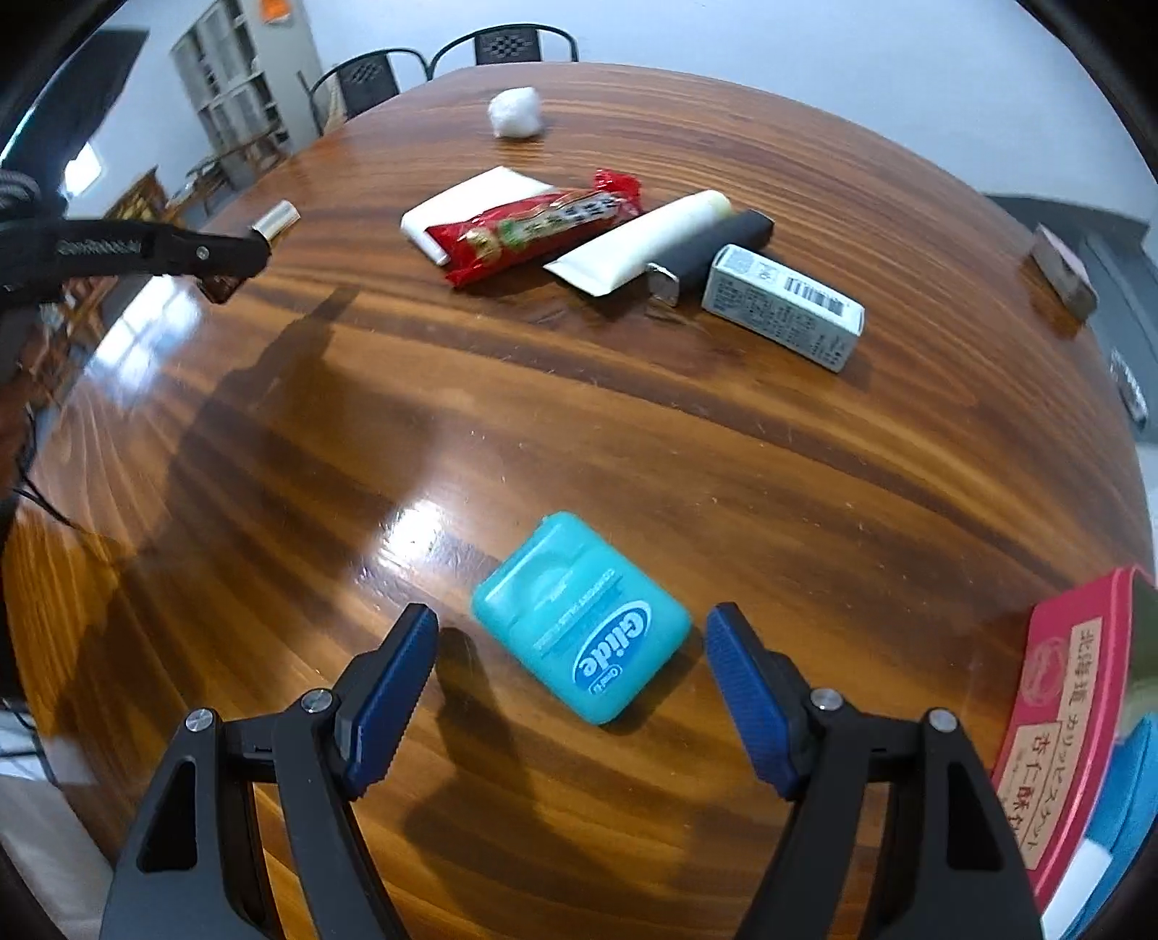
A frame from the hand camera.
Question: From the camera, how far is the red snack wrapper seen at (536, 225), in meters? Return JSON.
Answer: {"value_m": 0.172}

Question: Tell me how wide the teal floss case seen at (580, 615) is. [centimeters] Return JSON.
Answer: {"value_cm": 4.9}

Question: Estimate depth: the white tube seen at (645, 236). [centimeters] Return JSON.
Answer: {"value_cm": 17.1}

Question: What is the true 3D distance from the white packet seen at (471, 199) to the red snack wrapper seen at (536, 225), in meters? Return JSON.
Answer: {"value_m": 0.057}

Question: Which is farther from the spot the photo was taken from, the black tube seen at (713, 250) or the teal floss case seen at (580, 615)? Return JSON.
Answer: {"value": "black tube"}

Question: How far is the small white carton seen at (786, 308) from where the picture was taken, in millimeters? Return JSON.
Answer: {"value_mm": 148}

